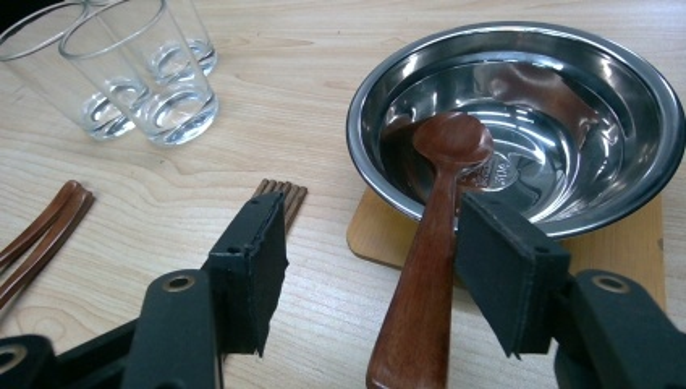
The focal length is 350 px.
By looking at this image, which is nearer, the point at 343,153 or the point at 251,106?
the point at 343,153

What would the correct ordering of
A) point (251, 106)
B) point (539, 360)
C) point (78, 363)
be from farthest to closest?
point (251, 106) → point (539, 360) → point (78, 363)

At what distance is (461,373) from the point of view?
0.145m

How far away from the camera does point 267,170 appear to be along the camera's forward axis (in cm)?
23.7

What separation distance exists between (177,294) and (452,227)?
0.070 metres

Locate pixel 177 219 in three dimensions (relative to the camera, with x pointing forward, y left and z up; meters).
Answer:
(0.230, 0.108, -0.017)

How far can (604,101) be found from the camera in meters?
0.165

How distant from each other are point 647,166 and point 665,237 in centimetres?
5.4

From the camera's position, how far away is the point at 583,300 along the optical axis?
6.2 cm

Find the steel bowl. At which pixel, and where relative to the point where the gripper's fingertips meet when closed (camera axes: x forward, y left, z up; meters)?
[631, 98], offset (0.041, -0.119, 0.049)

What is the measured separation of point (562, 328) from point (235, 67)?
32.4 cm

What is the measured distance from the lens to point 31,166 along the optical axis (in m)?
0.304

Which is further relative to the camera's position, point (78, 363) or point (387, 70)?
point (387, 70)

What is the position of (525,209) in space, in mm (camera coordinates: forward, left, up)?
(174, -91, -8)

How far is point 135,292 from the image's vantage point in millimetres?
205

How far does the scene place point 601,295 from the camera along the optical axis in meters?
0.061

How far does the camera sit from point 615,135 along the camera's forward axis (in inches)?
6.19

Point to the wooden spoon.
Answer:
(434, 235)

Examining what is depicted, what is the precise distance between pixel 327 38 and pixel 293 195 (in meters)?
0.175
